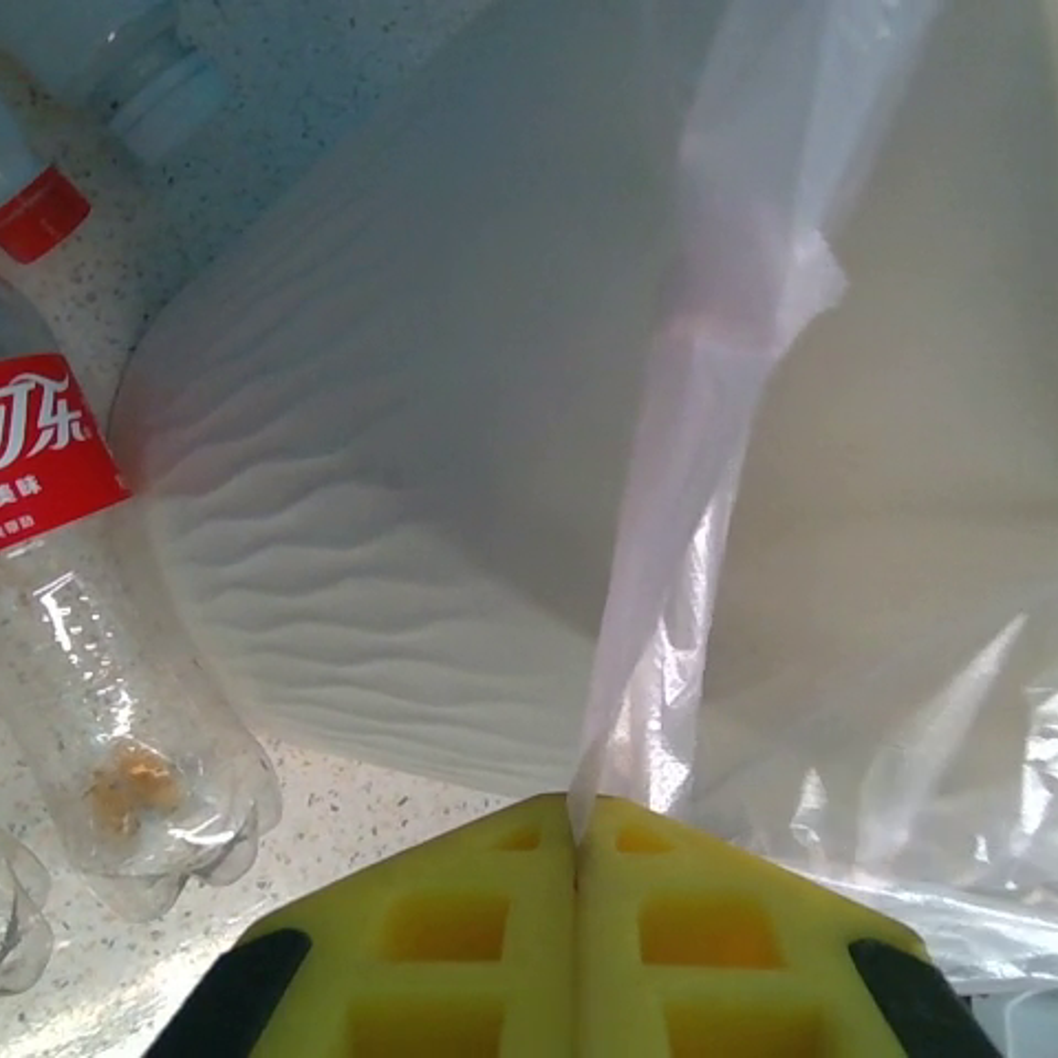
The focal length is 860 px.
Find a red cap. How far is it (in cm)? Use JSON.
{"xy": [47, 210], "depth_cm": 26.7}
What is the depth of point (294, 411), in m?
0.20
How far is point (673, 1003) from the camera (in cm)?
5.7
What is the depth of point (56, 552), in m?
0.23
